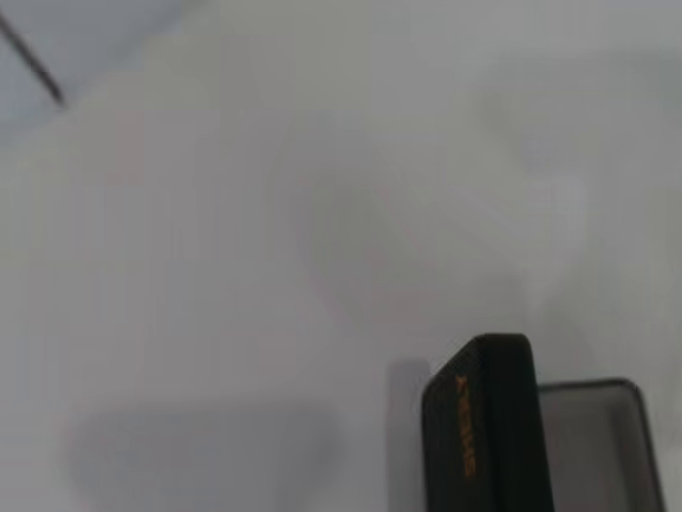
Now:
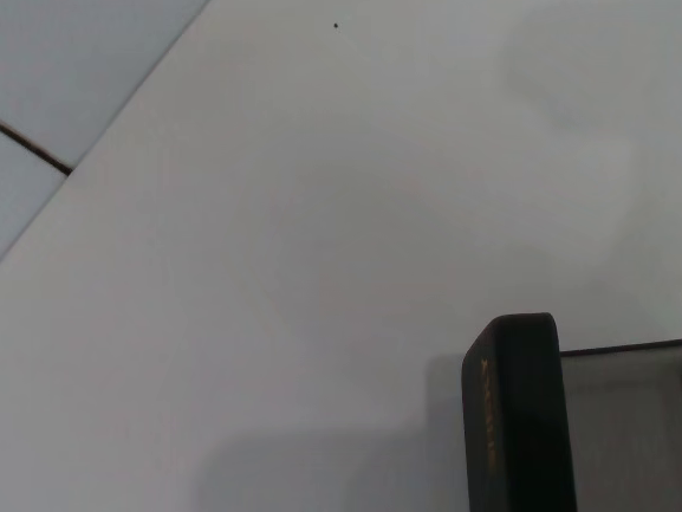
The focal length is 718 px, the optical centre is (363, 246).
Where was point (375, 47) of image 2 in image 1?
[371, 74]
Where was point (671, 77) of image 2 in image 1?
[620, 168]
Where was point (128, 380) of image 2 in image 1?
[73, 322]
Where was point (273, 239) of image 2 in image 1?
[240, 224]
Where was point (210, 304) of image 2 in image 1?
[168, 270]
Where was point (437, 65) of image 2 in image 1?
[423, 105]
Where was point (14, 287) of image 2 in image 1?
out of view
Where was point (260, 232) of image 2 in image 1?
[229, 215]
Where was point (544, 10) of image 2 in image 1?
[526, 81]
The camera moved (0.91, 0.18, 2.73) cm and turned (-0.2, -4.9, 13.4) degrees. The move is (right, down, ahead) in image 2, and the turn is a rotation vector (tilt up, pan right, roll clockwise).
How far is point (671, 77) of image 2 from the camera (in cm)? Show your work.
In image 1: (620, 168)
Lens distortion: small
Corrected for the turn = (620, 168) rotated by (0.2, 4.9, -13.4) degrees = (665, 96)
Disparity in y = 96 − 77 = 19 px
Pixels from centre = 96 − 246 = -150 px
Depth = (focal length × move down − pixels from centre × move ahead) / disparity = (718 × 0.18 − (-150) × 2.73) / 19 = (129.24 − (-409.5)) / 19 = 538.74 / 19 = 28.4 cm
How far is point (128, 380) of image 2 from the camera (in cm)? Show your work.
In image 1: (73, 322)
Lens distortion: small
Corrected for the turn = (73, 322) rotated by (0.2, 4.9, -13.4) degrees = (166, 374)
Disparity in x = 166 − 128 = 38 px
Pixels from centre = 166 − 363 = -197 px
Depth = (focal length × move right − pixels from centre × move ahead) / disparity = (718 × 0.91 − (-197) × 2.73) / 38 = (653.38 − (-537.81)) / 38 = 1191.19 / 38 = 31.3 cm
